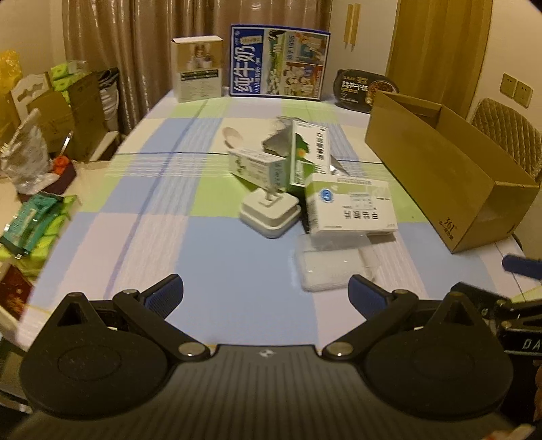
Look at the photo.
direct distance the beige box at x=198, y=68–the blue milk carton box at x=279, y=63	23 cm
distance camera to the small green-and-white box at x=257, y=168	32 cm
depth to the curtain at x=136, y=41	116 cm
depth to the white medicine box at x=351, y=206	29 cm
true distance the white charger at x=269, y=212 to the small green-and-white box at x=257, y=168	6 cm
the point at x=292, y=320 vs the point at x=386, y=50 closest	the point at x=292, y=320
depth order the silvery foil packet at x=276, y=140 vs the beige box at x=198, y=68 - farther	the beige box
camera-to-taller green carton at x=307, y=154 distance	33 cm
